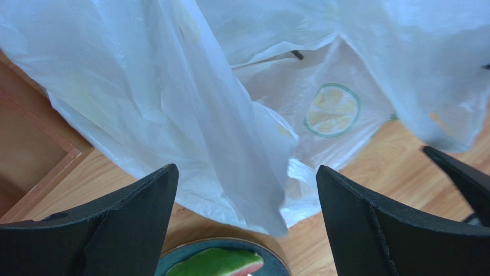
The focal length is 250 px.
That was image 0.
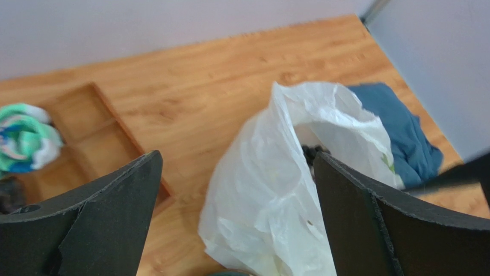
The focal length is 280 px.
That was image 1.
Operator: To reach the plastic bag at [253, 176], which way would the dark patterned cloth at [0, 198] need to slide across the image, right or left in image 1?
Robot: Right
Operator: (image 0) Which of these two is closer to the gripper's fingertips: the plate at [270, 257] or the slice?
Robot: The slice
